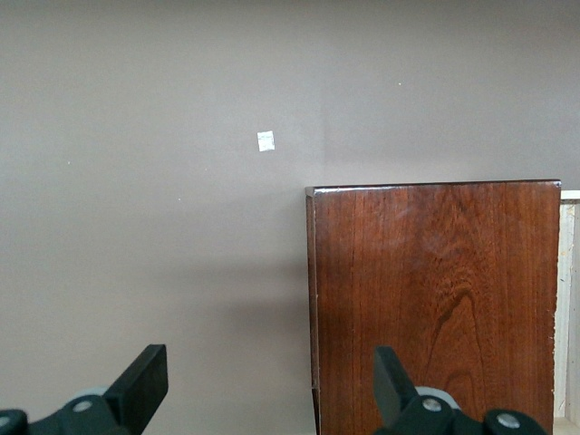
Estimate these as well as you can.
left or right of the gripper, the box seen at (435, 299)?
Right, judging by the image.
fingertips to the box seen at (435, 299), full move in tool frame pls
Move the gripper 160 millimetres to the right, 37 millimetres down and 201 millimetres forward.
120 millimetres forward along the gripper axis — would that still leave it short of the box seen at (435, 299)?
yes
